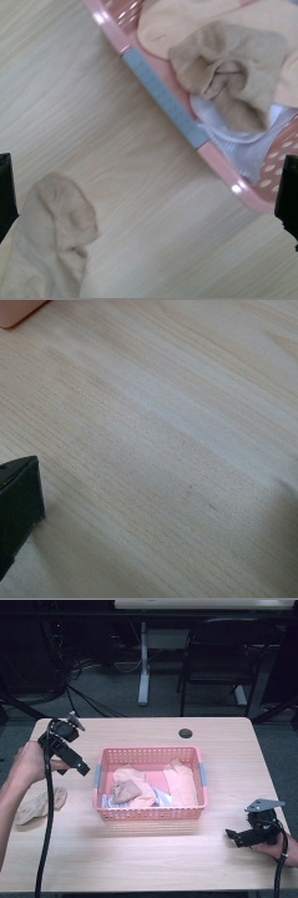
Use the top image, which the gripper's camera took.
Operator: Depth-wise, how much farther is the surface at column 109, row 135 than the pink plastic basket near column 168, row 103? A rough figure will do. Use a full sentence.
Robot: The surface at column 109, row 135 is more remote from the camera than the pink plastic basket near column 168, row 103 by 81 mm.
Operator: does the camera sit more than 200 mm from the surface at column 75, row 89
Reply YES or NO.
Robot: YES.
Operator: depth of the surface at column 29, row 269
A rough figure will do. Use a full sentence.
Robot: Seen from the camera, the surface at column 29, row 269 lies at a depth of 257 mm.
Operator: What's the spatial distance between the surface at column 210, row 276 and the pink plastic basket near column 168, row 103? A rough figure will do. Use a full sentence.
Robot: The actual distance between the surface at column 210, row 276 and the pink plastic basket near column 168, row 103 is close to 187 mm.
Operator: Need depth of the surface at column 53, row 77 from the camera. A rough figure will do. Use a full sentence.
Robot: The surface at column 53, row 77 sits 253 mm from the camera.
Operator: depth of the surface at column 40, row 170
A rough figure will do. Use a full sentence.
Robot: The range from the camera to the surface at column 40, row 170 is 255 mm.
